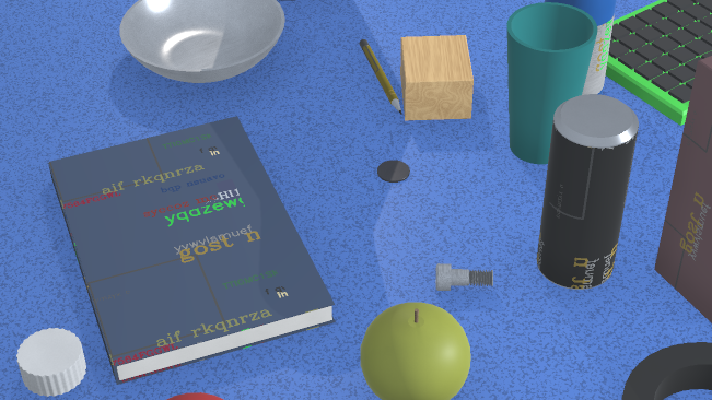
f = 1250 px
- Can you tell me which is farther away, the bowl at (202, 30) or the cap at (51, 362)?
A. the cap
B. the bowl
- B
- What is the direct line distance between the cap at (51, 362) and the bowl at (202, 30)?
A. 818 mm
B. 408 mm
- B
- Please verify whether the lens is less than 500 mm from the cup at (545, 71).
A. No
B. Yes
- A
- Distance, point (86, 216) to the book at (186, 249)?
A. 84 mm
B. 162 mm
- A
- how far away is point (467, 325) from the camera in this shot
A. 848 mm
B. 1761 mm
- A
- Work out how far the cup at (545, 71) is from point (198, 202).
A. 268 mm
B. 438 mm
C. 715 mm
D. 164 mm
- A
